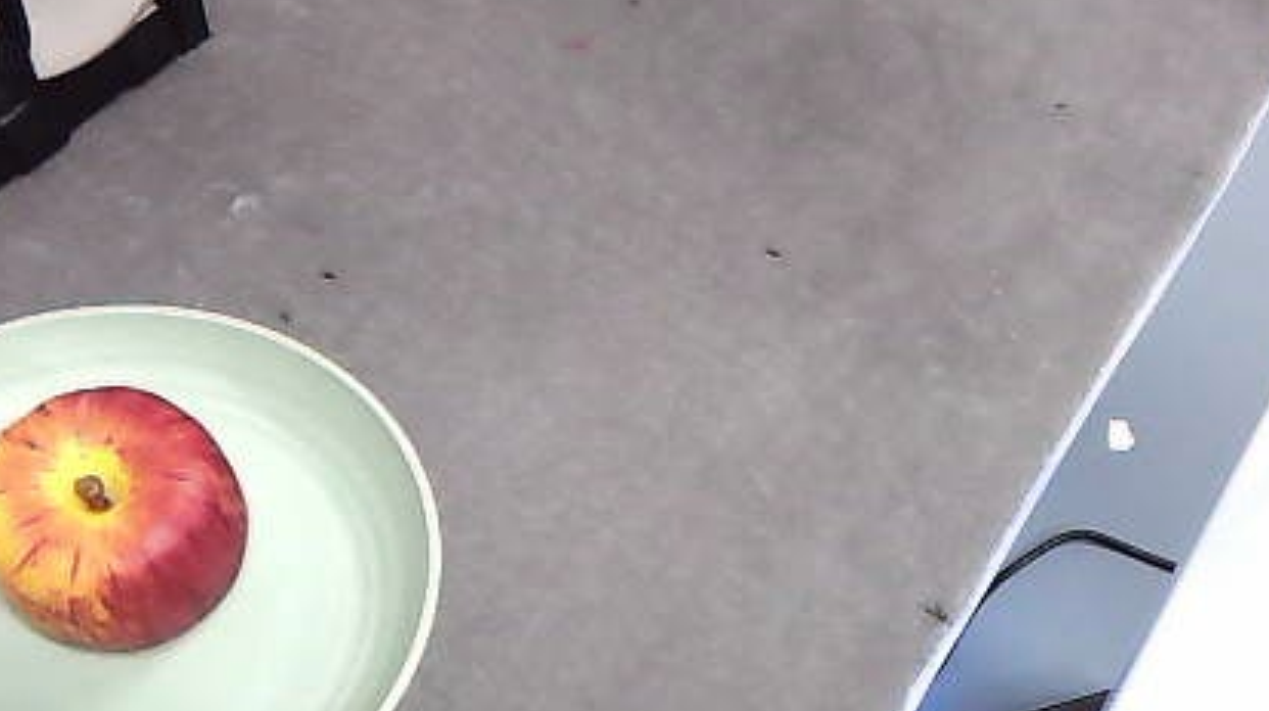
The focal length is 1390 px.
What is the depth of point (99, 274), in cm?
49.3
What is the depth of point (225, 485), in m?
0.40
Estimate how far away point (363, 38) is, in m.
0.56
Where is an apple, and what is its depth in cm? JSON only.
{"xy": [105, 504], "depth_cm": 37.8}
